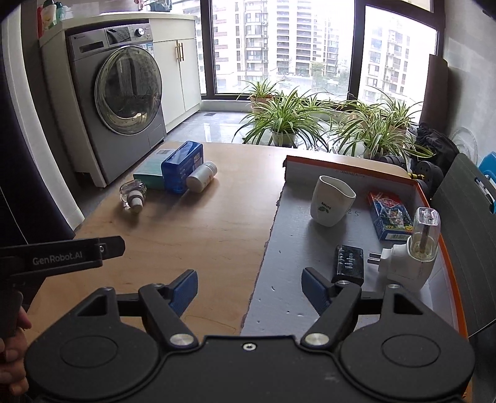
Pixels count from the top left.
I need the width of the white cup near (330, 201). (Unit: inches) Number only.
2.0

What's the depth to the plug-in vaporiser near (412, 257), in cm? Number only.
19.6

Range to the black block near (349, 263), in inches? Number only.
9.3

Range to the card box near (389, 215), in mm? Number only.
294

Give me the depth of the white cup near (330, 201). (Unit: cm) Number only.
27.7

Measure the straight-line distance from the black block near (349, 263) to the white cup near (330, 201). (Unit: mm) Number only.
82

